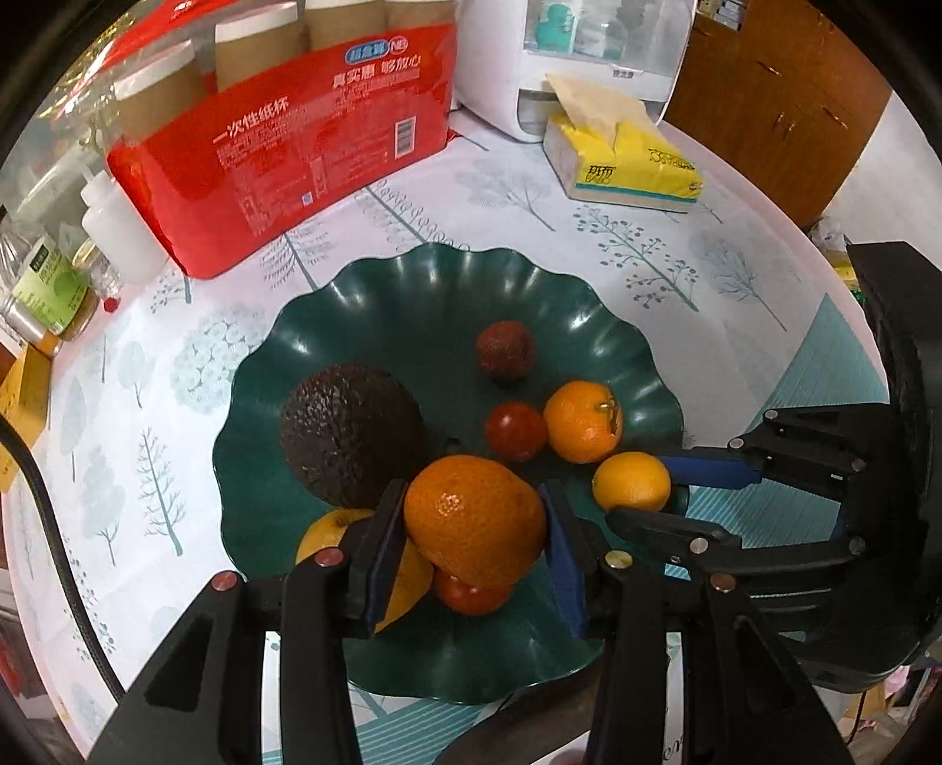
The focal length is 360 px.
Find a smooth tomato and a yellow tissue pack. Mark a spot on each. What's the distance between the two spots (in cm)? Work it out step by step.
Smooth tomato: at (515, 428), depth ≈ 16.0 cm
Yellow tissue pack: at (606, 152), depth ≈ 23.3 cm
Difference in the image plane ≈ 23.6 cm
Depth difference = 23.3 − 16.0 = 7.3 cm
Straight-line distance = √(difference in the image plane² + depth difference²) = √(23.6² + 7.3²) = 24.7 cm
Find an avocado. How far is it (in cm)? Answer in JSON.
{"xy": [351, 423], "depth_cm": 12.8}
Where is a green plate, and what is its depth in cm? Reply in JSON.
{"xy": [410, 314], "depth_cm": 20.7}
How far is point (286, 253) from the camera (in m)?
0.24
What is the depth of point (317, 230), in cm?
25.2
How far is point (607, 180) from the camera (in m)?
0.25
